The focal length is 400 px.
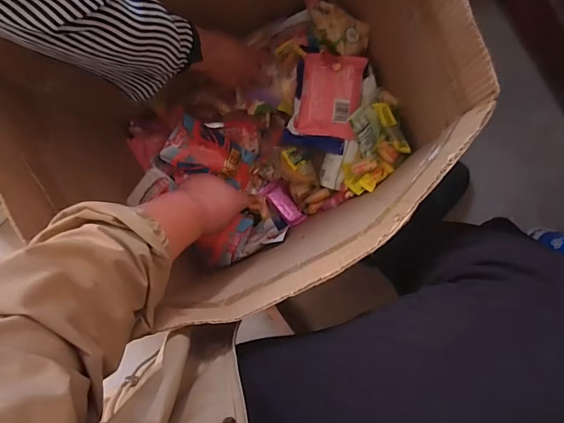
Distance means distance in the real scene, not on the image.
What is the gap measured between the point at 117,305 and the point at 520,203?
726mm

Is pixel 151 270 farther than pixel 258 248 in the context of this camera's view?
No

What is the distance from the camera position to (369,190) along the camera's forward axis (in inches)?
26.31

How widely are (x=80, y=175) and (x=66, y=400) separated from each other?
1.280 feet

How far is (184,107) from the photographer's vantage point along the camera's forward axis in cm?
76.8

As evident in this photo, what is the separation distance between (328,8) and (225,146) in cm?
29.9

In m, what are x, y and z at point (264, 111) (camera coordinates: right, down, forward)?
(-0.034, -0.190, 0.755)

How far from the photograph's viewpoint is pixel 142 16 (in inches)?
16.10

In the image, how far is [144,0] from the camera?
424 millimetres

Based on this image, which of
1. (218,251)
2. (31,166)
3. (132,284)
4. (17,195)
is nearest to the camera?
(132,284)

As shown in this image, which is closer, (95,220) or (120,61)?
(95,220)

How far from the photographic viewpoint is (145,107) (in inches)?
29.77

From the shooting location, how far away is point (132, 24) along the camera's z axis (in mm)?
404

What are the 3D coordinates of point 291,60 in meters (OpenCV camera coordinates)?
(0.017, -0.264, 0.689)

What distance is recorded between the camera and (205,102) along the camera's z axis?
2.561ft

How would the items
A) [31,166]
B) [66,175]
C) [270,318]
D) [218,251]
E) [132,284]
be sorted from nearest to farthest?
[132,284]
[31,166]
[66,175]
[218,251]
[270,318]

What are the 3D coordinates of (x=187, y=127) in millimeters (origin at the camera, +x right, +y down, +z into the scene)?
(-175, -156, 728)

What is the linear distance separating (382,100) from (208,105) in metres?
0.338

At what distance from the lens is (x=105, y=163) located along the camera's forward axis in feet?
2.030

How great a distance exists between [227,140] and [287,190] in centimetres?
15.5

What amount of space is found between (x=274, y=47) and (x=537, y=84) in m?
0.497

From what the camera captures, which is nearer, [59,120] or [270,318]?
[59,120]

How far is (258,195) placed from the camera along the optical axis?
2.466ft
